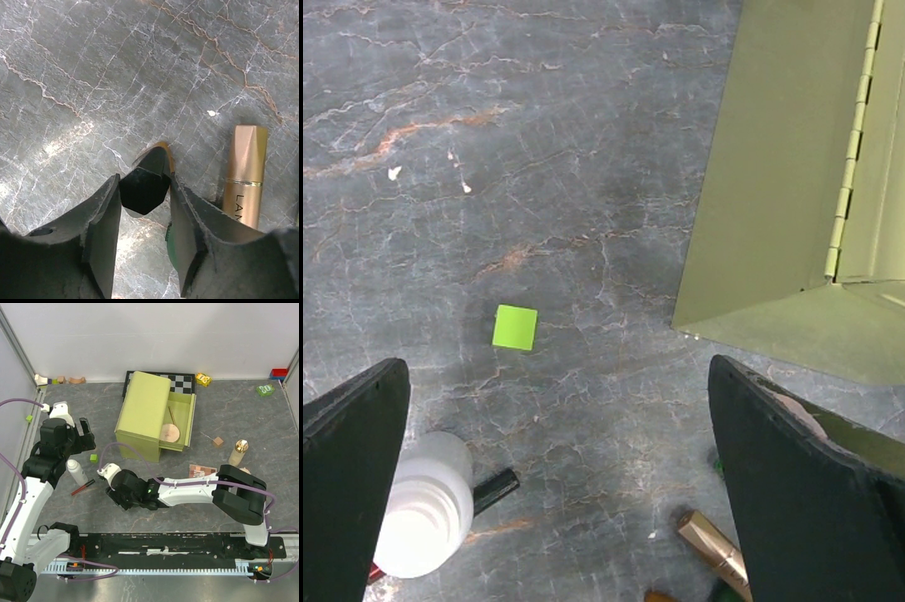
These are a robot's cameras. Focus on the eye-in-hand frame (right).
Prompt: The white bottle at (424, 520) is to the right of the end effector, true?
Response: no

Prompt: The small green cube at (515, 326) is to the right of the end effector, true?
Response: no

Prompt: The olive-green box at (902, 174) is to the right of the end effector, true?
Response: yes

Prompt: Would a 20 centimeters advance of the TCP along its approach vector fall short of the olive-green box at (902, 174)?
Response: no

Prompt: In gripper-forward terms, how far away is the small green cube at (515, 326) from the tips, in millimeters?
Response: approx. 117 millimeters

